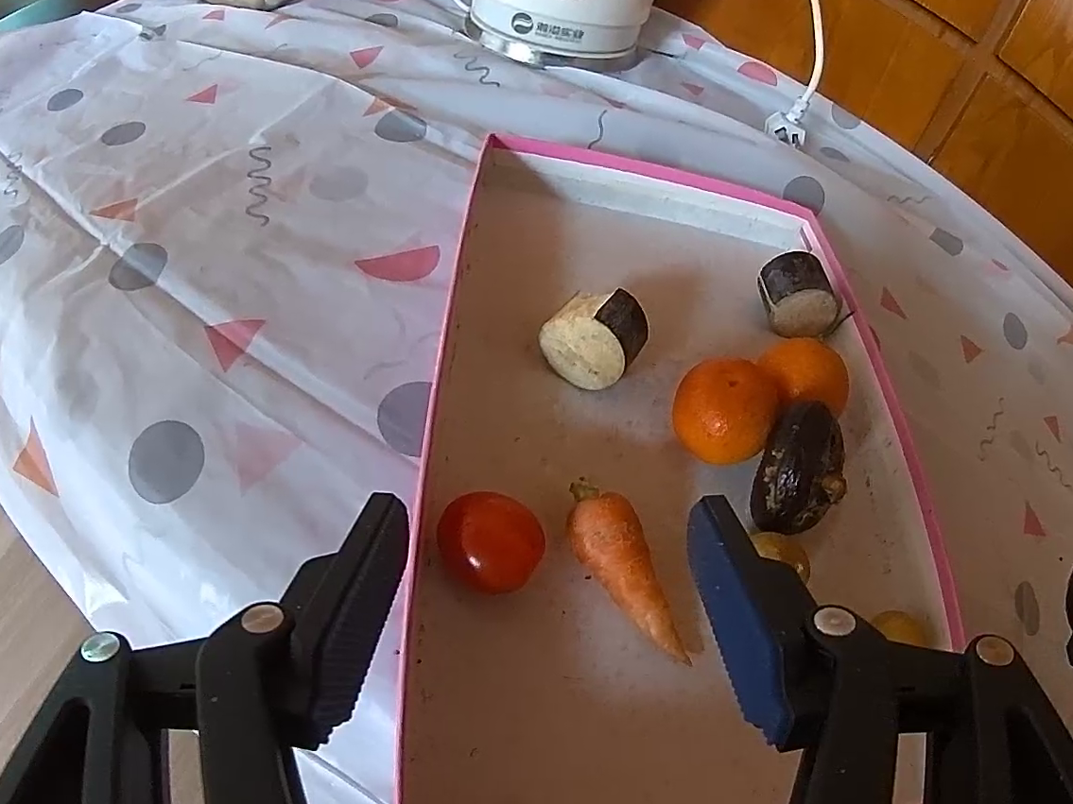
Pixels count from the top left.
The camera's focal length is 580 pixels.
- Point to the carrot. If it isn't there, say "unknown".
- 627,568
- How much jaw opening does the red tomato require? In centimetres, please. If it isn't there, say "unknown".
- 3.0 cm.
